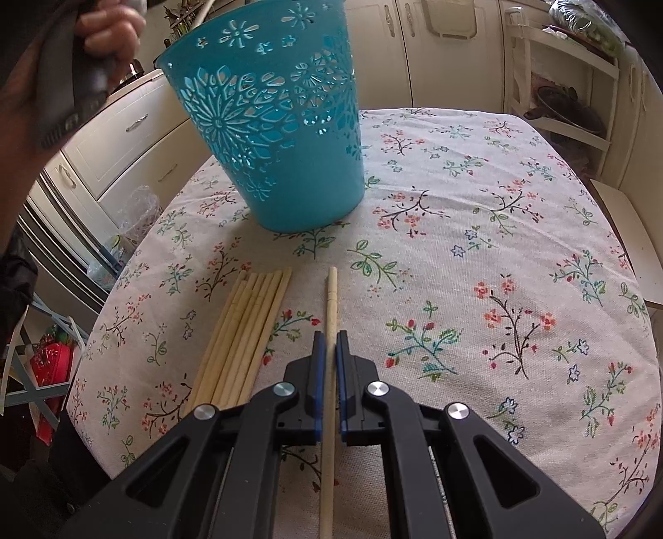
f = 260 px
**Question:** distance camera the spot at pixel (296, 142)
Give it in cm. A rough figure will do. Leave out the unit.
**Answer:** 13

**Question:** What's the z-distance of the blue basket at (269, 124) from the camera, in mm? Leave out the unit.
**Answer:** 116

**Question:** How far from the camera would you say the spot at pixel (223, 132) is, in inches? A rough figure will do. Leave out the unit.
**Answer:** 5

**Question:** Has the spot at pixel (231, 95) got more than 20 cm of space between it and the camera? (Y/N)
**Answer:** N.

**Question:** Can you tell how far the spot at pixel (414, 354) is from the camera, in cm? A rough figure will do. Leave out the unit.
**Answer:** 12

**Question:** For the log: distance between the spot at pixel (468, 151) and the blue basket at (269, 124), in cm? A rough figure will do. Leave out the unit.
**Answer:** 20

